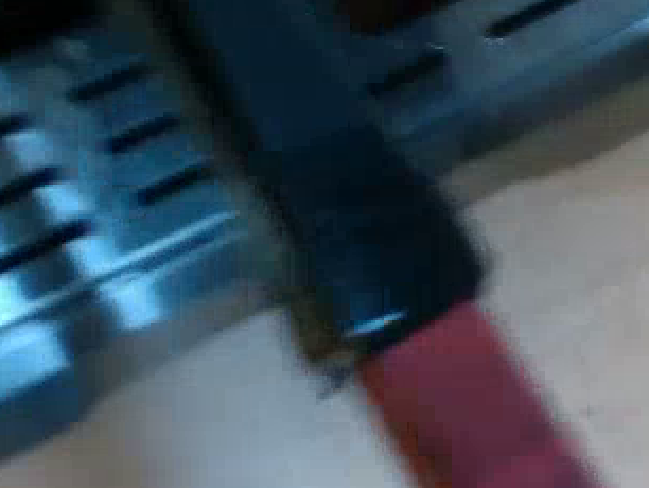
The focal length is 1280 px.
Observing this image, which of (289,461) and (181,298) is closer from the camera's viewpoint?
(181,298)

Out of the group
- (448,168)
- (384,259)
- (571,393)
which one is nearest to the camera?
(384,259)

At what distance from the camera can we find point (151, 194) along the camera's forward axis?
326 millimetres

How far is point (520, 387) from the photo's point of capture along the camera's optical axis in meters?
0.18

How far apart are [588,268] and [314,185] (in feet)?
0.80

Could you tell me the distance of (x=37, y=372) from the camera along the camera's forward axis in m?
0.31

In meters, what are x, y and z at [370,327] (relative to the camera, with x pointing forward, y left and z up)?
(0.174, -0.006, -0.011)

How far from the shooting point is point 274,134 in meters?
0.18

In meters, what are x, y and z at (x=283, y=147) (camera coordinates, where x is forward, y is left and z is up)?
(0.181, 0.006, 0.014)

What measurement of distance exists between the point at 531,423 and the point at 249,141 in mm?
56

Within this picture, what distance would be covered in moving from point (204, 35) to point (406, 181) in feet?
0.12

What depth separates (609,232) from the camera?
415mm

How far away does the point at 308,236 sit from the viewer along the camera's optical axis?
0.18 metres

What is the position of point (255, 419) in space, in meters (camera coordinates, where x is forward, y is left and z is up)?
(0.370, 0.020, -0.051)

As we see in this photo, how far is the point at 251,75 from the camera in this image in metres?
0.18

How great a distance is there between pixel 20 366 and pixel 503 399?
0.16 meters

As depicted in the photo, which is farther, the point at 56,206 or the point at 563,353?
the point at 563,353

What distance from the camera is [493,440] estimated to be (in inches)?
7.03

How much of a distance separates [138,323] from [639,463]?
16.5 cm

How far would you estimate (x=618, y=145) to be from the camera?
1.347ft

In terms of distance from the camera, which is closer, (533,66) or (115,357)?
(115,357)

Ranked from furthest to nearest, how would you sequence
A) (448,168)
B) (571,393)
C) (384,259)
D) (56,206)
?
(571,393) → (448,168) → (56,206) → (384,259)

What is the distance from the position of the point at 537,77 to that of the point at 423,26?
3.4cm
